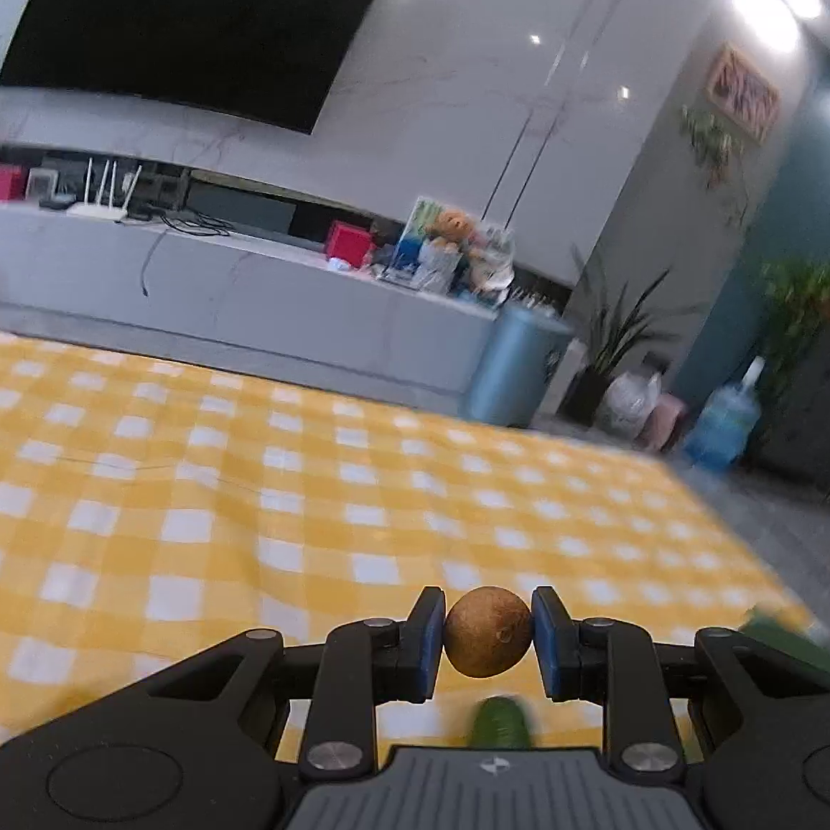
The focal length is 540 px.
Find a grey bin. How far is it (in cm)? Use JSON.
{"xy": [529, 342], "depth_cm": 163.3}
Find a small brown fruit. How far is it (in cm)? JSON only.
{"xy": [490, 620], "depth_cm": 12.6}
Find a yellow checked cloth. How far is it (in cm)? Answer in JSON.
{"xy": [115, 513], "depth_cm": 26.7}
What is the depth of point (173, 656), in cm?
21.1
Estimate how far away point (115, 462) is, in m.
0.302
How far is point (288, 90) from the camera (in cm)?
125.9
